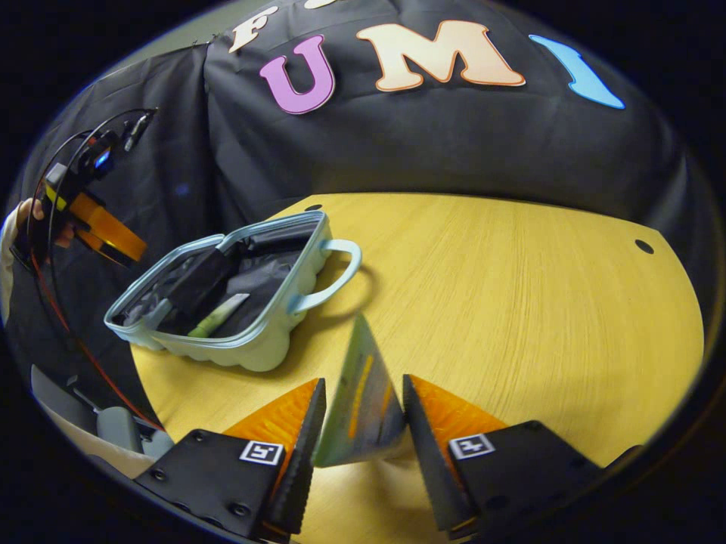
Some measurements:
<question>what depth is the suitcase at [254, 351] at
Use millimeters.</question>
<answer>229mm</answer>
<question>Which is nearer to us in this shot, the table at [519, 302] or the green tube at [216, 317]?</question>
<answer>The table</answer>
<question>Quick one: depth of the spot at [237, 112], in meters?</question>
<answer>0.677m</answer>
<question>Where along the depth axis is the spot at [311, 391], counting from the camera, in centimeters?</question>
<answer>11.9cm</answer>
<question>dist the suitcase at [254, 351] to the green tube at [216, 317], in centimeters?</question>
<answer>14.6cm</answer>
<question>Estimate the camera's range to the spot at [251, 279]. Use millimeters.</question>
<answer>389mm</answer>
